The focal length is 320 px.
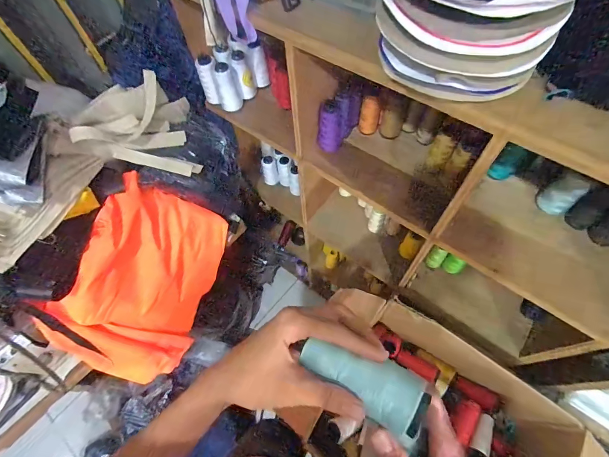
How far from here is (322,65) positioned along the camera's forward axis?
0.593 m

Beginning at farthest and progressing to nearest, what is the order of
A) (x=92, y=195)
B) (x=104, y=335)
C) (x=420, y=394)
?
(x=104, y=335)
(x=92, y=195)
(x=420, y=394)

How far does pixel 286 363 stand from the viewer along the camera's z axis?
0.910ft

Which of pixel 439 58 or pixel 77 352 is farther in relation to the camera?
pixel 77 352

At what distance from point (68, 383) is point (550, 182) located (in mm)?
1157

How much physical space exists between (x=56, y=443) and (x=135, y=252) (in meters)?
1.076

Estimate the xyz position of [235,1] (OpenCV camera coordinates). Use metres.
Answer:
(-0.108, -0.355, 0.494)

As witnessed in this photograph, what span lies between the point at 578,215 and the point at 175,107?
0.921 m

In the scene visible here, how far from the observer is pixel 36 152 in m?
0.591

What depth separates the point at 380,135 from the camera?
73.2 cm

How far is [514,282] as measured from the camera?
0.578m

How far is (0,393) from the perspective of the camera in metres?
0.702

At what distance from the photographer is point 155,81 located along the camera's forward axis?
0.775 metres

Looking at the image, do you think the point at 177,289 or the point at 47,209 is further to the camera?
the point at 177,289

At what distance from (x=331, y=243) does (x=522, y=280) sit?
68.4 cm

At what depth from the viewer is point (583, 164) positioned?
338 millimetres

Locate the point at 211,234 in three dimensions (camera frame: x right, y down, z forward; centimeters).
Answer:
(-26.2, 1.7, 88.3)

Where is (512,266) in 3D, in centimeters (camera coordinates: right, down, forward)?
(39.3, 7.2, 59.6)

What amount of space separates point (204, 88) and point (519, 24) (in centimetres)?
67.9

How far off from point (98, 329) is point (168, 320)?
0.571 feet

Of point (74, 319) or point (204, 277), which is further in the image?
point (204, 277)

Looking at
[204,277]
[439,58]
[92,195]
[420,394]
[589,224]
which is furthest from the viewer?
[204,277]

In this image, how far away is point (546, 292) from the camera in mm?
577
